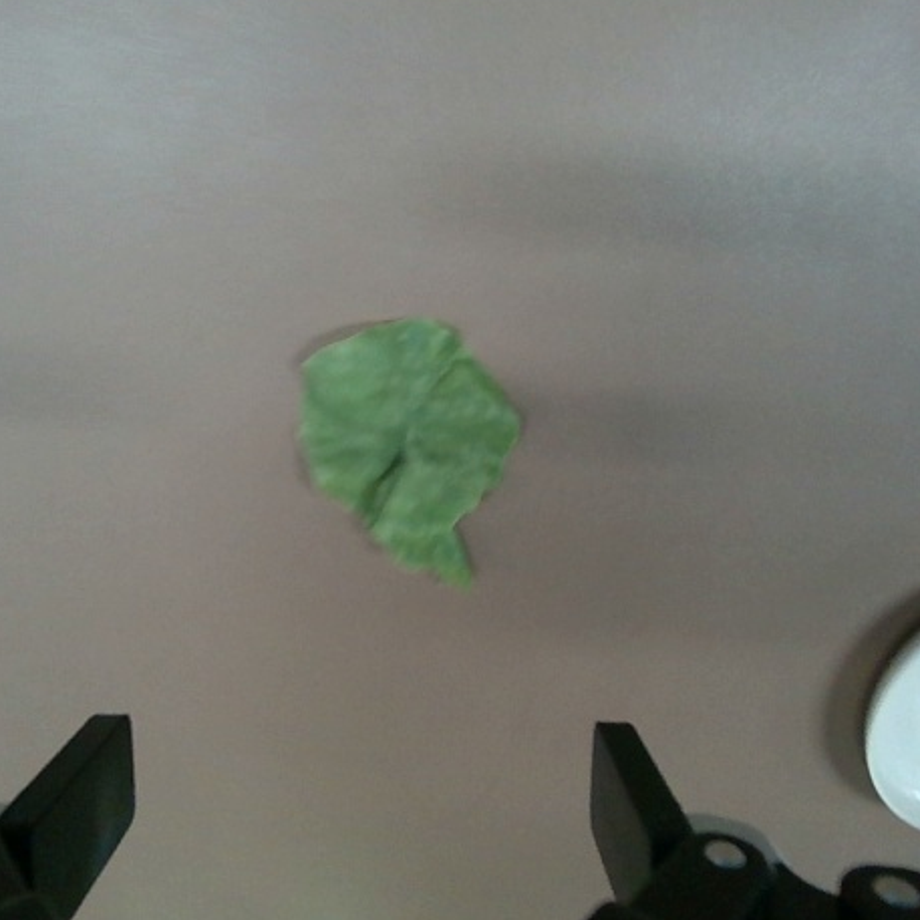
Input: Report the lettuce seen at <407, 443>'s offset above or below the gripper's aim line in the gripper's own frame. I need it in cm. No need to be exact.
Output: up 5 cm
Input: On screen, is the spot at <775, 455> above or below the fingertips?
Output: above
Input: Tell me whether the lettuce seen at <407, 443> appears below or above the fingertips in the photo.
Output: above
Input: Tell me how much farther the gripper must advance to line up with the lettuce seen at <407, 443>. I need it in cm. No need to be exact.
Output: 25 cm
